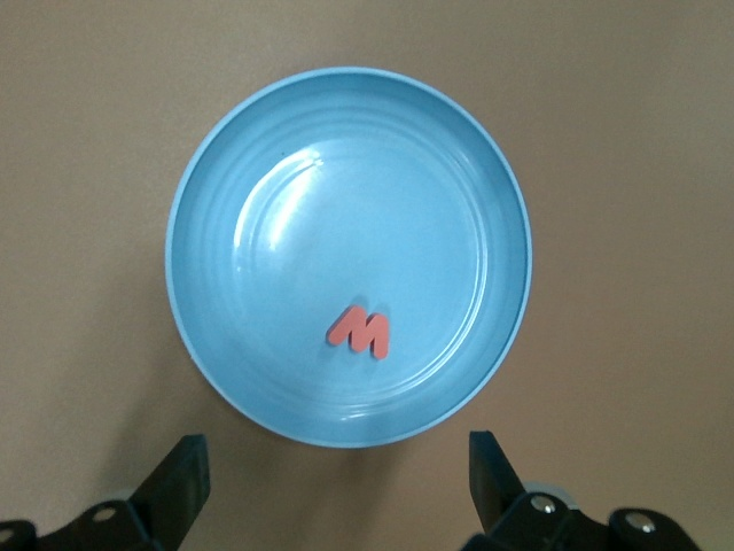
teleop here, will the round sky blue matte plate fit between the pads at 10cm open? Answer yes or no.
No
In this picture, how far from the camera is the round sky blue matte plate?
About 25.1cm from the camera.
